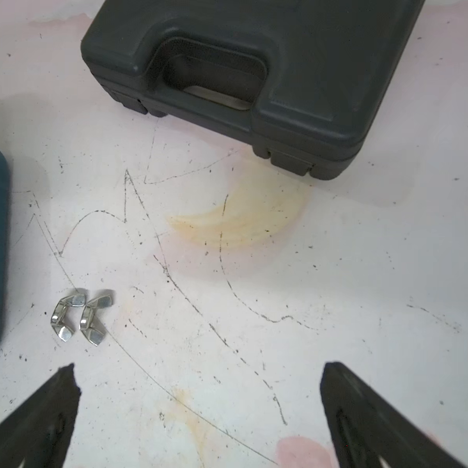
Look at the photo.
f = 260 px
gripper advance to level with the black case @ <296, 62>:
131 millimeters
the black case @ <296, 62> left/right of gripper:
right
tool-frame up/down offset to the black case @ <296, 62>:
up by 102 millimeters
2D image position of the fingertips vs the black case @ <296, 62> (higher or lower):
lower
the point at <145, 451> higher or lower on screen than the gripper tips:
lower
